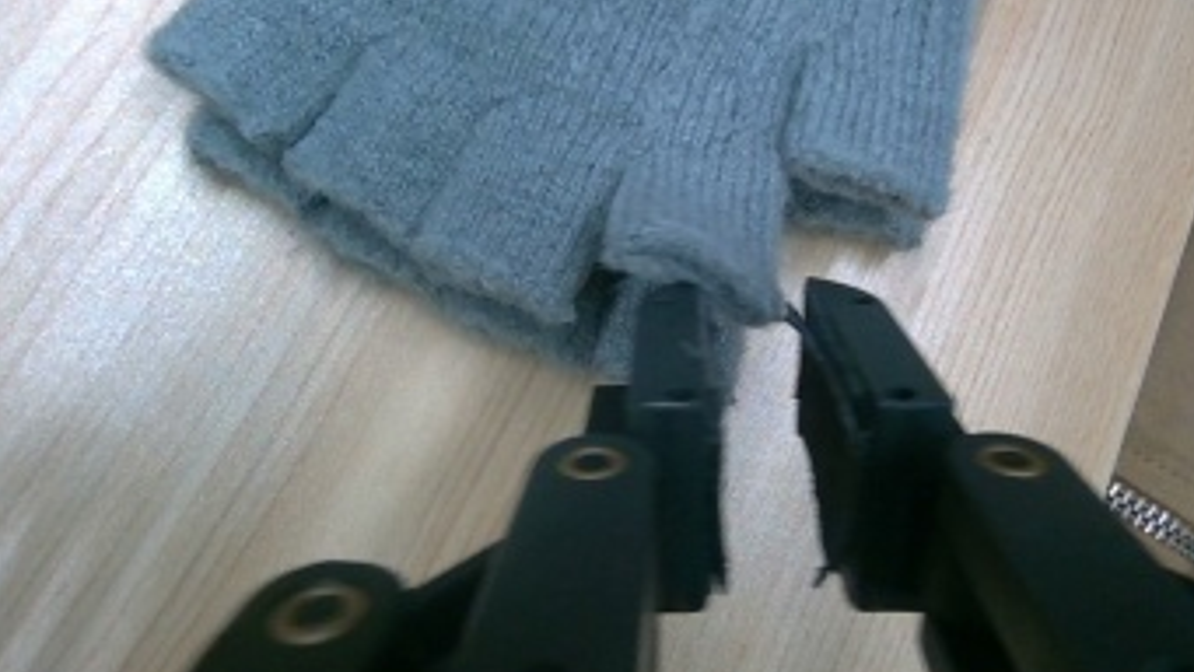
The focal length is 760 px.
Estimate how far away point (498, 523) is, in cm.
12.0
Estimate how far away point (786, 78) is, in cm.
13.1
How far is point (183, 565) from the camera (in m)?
0.108
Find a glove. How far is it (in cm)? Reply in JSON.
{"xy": [565, 106], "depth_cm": 12.3}
